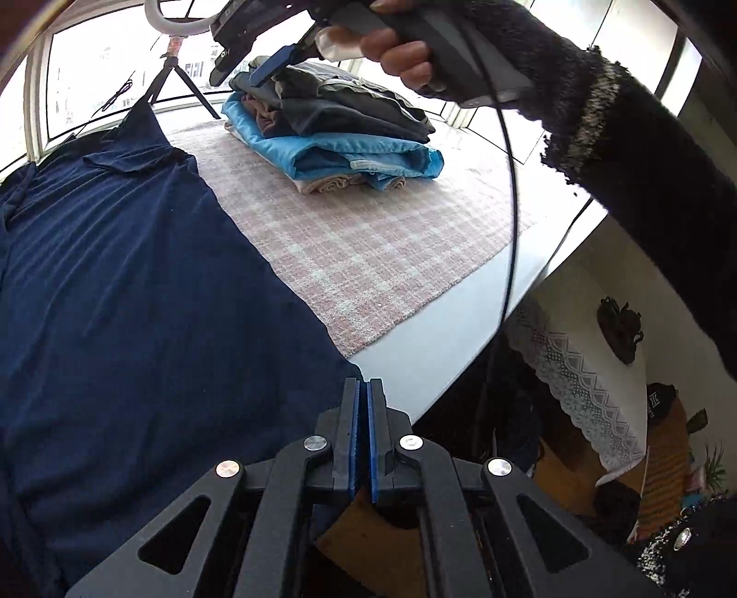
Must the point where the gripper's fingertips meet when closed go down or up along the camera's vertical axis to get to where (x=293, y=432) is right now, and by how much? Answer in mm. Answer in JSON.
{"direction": "down", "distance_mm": 40}

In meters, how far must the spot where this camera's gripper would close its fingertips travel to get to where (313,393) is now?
0.061

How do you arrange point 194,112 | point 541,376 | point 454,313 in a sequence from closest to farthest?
1. point 454,313
2. point 194,112
3. point 541,376

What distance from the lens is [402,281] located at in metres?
0.284

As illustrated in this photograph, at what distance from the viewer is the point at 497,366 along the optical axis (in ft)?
2.260

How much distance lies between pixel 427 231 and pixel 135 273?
1.109ft

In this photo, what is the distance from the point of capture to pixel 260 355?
0.186 meters

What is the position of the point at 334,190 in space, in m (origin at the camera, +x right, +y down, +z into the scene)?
(-0.041, -0.161, 0.353)

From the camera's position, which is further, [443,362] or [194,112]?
[194,112]

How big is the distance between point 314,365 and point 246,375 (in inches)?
1.87

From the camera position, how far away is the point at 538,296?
2.201ft

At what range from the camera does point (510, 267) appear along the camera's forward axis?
0.380m

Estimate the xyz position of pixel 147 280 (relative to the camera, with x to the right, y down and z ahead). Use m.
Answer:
(-0.176, -0.025, 0.179)

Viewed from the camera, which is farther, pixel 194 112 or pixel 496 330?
pixel 194 112

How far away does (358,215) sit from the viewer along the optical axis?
33.3cm

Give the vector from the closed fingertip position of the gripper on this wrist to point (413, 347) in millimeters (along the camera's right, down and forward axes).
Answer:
(41, -4, 108)

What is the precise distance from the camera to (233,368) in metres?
0.173

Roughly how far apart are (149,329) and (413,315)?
0.731 ft

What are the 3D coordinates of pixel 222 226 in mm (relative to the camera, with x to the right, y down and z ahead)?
(-138, -83, 242)

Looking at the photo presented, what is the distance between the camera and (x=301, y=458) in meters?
0.071

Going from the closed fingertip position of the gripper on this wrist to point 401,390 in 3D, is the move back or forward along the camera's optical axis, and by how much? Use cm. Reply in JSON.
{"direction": "forward", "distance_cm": 8.0}

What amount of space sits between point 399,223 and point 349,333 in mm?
190

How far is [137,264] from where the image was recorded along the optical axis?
183mm

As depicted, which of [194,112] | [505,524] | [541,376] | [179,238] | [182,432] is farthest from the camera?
[541,376]

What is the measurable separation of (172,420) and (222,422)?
0.111ft

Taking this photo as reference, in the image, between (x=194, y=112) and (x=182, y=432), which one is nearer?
(x=182, y=432)

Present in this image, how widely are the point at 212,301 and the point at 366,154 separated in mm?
279
